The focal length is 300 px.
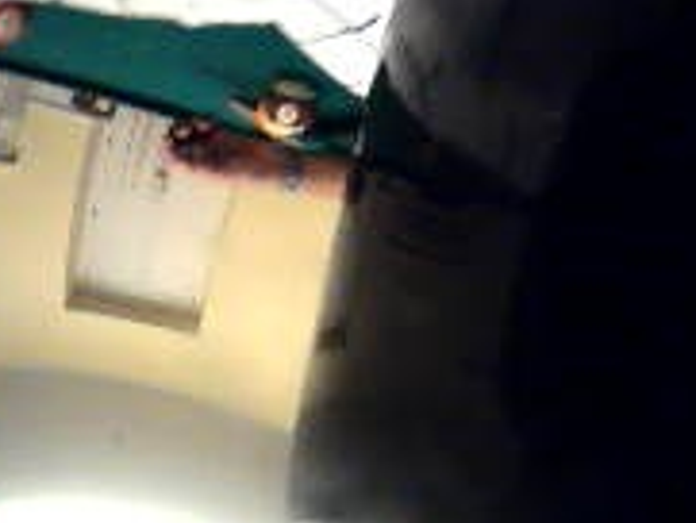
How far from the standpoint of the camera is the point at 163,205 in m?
2.341

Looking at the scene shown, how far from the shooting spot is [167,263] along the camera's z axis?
2594 mm

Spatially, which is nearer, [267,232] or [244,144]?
[244,144]

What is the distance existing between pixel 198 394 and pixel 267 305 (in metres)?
1.376

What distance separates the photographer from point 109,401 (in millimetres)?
2453

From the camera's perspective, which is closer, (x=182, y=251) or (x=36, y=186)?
(x=36, y=186)

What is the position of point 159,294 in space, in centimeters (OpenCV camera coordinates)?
(-185.9, 41.7, 268.9)

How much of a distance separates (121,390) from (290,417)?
184.3 cm

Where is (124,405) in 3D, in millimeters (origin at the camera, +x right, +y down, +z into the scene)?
(-2214, 1678, 2535)

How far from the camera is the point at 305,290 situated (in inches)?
112.76

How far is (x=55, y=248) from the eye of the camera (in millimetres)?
1859

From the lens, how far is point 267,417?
10.346 feet

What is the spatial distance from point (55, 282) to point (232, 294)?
67.17 inches

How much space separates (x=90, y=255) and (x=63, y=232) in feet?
1.320

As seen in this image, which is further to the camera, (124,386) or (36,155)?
(124,386)

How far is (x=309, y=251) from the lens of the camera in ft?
9.130

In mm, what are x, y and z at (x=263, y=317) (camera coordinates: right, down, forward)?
(-804, 568, 2882)

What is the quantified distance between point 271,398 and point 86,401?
1948 mm

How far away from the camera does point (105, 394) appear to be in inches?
97.79

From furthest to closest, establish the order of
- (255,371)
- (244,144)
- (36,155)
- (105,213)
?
1. (255,371)
2. (105,213)
3. (36,155)
4. (244,144)

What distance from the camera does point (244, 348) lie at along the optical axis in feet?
9.622

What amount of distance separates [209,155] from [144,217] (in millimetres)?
2602

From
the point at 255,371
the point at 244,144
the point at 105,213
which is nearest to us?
the point at 244,144
